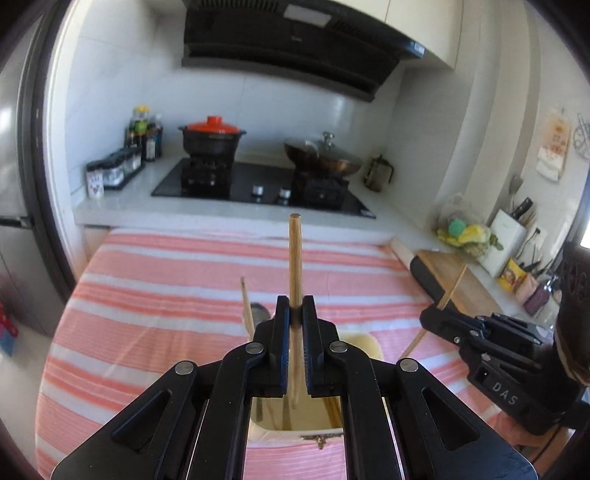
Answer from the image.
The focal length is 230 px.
[request] How much more distant than the point at <158, 326> is the point at <326, 86>? Report lengths in mm. No need to be exact.
[reply] About 513 millimeters
[request] depth from camera for the point at <276, 371>
Report lengths in mm. No need to be exact.
[reply] About 68 millimeters
[request] At what distance from the camera does the point at <297, 437> appear? Report lengths in mm. No need to be exact.
[reply] About 165 millimeters
[request] What's the camera depth reading for the point at <177, 328>? Report lengths in mm. No need to be exact.
[reply] About 333 millimeters
